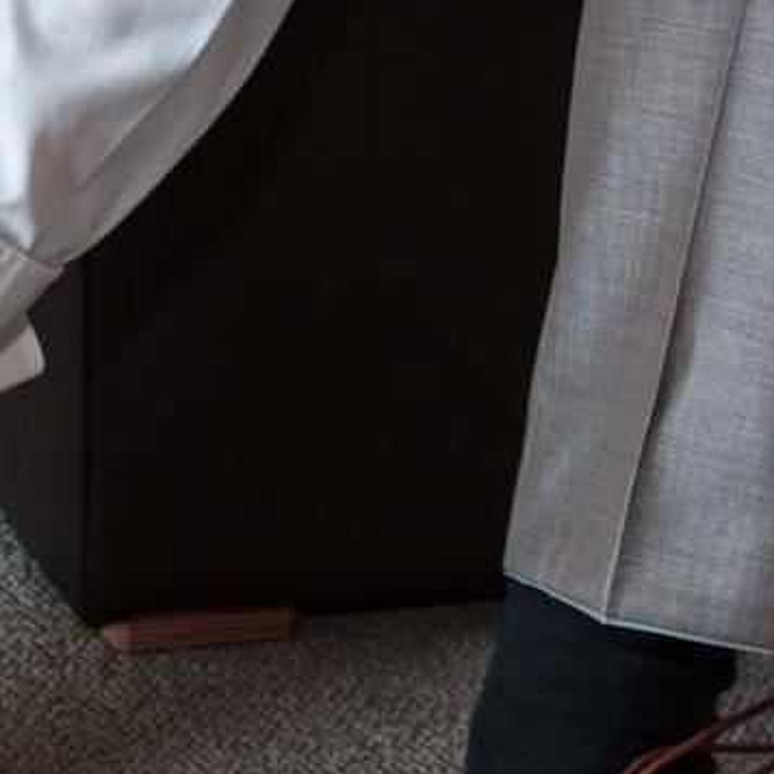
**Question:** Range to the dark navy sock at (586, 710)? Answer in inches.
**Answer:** about 51.3 inches

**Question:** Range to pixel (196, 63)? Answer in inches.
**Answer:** about 48.5 inches

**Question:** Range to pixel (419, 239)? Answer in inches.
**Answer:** about 60.3 inches

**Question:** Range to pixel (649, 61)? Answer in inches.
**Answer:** about 48.5 inches

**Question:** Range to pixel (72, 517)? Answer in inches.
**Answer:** about 62.7 inches

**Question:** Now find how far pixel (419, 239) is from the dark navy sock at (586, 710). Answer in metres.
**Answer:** about 0.304 metres

